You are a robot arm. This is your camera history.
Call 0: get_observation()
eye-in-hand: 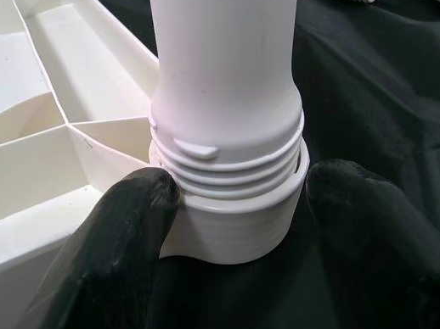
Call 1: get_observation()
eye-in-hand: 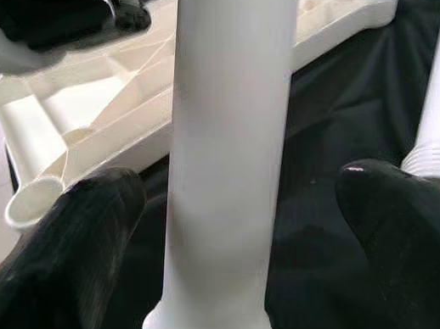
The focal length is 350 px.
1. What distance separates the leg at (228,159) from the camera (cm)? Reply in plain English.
I'd estimate 9.4 centimetres.
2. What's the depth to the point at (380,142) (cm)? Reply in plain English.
The depth is 27.2 centimetres.
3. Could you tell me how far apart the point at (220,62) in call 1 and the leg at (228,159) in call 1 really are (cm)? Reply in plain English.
Somewhere around 2.6 centimetres.
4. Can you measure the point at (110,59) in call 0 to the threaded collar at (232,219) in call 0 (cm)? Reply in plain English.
About 17.9 centimetres, straight-line.
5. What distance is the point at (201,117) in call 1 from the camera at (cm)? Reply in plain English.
The depth is 9.4 centimetres.
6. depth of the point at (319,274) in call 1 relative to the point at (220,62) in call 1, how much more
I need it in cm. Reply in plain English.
It's 11.2 centimetres deeper.
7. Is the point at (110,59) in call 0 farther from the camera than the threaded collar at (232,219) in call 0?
Yes
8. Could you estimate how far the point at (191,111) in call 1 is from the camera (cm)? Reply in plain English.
Close to 9.5 centimetres.
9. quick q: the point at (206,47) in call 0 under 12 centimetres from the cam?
Yes
